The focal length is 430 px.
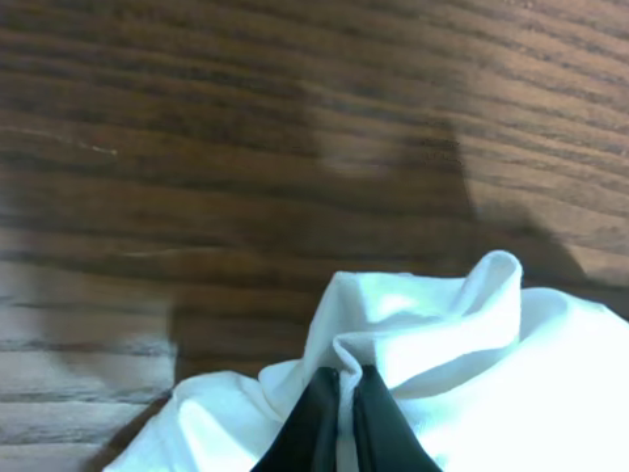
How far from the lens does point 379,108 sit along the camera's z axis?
0.095 meters

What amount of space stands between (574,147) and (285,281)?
0.283ft

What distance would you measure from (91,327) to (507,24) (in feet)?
0.383

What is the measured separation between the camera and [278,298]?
0.340 ft

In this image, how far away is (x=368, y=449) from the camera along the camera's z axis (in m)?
0.060

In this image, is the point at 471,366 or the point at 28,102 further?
the point at 471,366

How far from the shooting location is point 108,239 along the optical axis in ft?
0.295

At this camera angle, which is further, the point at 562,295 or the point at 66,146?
the point at 562,295

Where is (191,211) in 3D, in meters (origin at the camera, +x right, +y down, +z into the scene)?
(-0.026, -0.005, 0.092)

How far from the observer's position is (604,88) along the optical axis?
109 mm

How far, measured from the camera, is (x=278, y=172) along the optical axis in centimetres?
9.4

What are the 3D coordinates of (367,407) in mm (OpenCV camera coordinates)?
(9, 29, 72)

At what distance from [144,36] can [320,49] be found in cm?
3.4

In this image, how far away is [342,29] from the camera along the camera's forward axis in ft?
0.290

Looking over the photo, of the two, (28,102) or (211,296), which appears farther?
(211,296)

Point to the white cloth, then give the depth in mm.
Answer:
[427, 329], 99 mm

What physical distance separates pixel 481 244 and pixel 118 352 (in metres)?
0.094

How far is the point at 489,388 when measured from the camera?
109 millimetres
